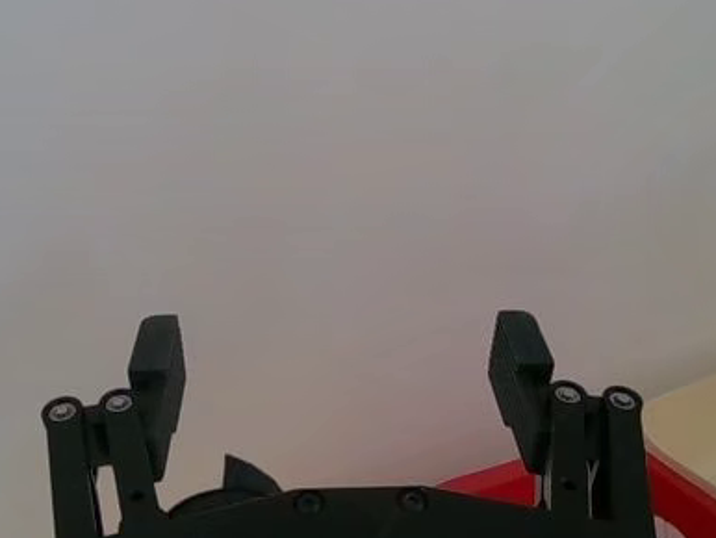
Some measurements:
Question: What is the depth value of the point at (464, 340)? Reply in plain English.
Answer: About 19.0 in.

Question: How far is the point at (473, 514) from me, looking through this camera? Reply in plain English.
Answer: About 4.6 in.

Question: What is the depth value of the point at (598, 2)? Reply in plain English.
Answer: That's 17.1 in.

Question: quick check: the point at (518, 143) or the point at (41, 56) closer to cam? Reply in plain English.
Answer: It's the point at (41, 56).

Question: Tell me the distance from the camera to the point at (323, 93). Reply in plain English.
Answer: Somewhere near 14.8 in.

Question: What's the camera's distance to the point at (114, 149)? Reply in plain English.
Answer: It's 13.1 in away.

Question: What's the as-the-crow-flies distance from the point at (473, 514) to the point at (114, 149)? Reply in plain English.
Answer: I get 10.6 in.

